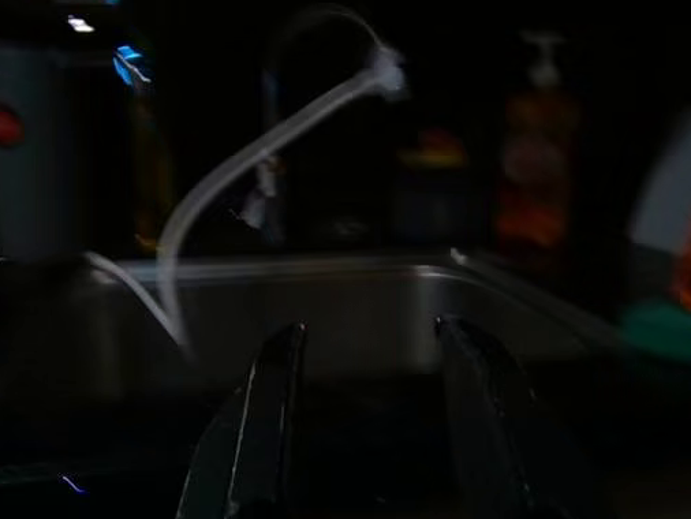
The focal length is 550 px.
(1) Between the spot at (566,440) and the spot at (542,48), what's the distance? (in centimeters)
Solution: 75.1 centimeters
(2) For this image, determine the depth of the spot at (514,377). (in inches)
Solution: 3.4 inches
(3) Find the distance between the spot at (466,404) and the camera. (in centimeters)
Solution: 9.1 centimeters
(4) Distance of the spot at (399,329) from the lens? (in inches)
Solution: 30.9 inches
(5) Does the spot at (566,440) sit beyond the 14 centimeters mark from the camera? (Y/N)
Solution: N
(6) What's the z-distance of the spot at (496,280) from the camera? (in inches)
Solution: 27.6 inches
